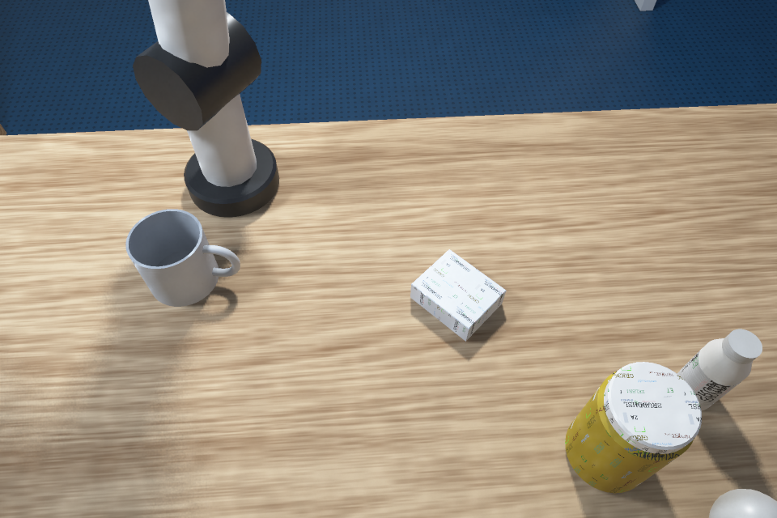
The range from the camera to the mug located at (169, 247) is 71.8 cm.
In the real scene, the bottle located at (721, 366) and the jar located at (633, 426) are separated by 14.8 cm, point to point.
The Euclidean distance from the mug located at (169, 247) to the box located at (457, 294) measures 35.8 cm.
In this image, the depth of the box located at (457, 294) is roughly 66.6 cm.
